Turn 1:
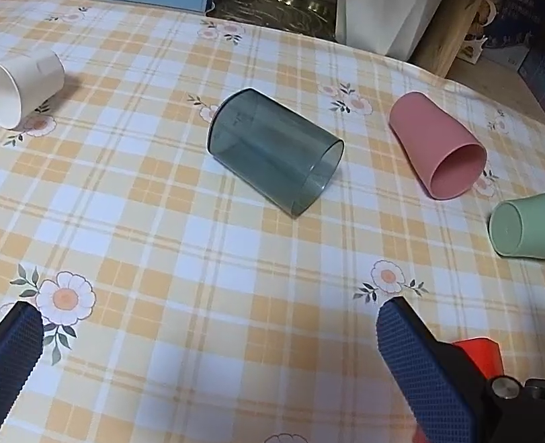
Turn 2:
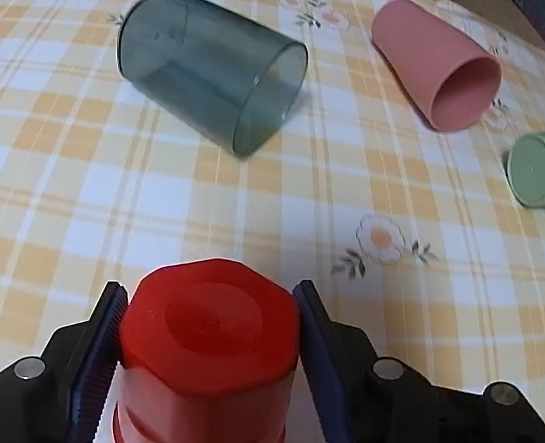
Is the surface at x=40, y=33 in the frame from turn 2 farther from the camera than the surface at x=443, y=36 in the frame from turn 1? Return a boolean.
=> False
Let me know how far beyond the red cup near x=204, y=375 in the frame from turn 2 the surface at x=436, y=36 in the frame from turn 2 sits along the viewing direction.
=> Approx. 6.9 inches.
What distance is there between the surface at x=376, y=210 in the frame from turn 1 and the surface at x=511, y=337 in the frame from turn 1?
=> Approx. 6.9 inches.
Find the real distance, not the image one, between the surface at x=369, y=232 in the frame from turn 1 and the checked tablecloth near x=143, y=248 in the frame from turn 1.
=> Approx. 7.3 inches.
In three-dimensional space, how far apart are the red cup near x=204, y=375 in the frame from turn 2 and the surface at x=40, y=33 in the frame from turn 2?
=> Approx. 11.1 inches.
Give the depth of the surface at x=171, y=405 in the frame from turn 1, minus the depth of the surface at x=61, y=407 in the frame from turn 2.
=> 6.2 inches.
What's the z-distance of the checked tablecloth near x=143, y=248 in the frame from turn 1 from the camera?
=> Approx. 11.1 inches.
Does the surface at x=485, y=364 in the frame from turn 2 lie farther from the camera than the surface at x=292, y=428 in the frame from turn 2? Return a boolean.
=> True
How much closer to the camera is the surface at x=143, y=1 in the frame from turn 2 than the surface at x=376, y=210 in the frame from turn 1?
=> 6.6 inches.
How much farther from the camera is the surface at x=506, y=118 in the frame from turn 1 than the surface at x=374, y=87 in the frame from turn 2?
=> 10.1 inches.
